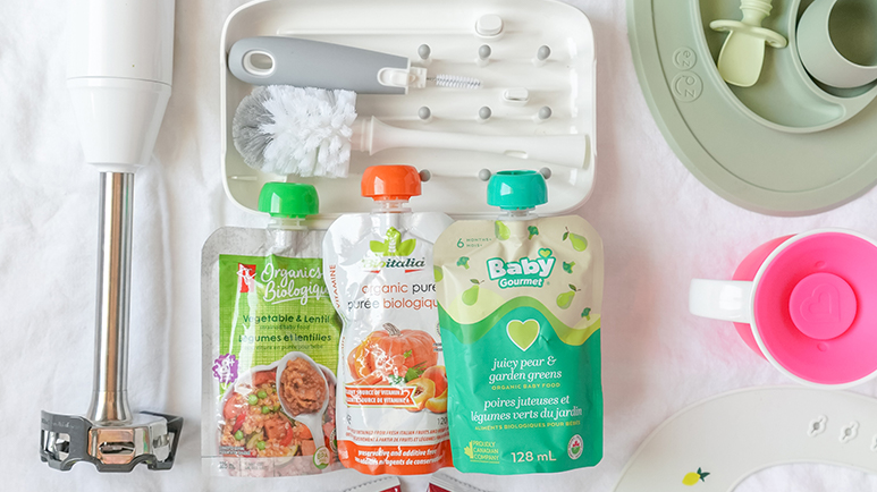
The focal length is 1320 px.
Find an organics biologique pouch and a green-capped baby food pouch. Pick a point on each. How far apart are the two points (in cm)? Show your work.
Organics biologique pouch: pixel (388, 330), depth ≈ 65.0 cm
Green-capped baby food pouch: pixel (522, 334), depth ≈ 64.1 cm
Offset in the image plane ≈ 6.6 cm
Depth offset = 65.0 − 64.1 = 0.9 cm
Total distance = √(offset in the image plane² + depth offset²) = √(6.6² + 0.9²) = 6.7 cm
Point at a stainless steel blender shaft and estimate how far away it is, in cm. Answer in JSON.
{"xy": [112, 297], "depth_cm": 66.4}
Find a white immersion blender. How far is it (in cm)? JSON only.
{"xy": [116, 31], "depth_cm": 65.0}
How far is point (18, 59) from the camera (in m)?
0.692
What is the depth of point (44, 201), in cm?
69.6
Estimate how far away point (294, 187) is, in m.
0.651
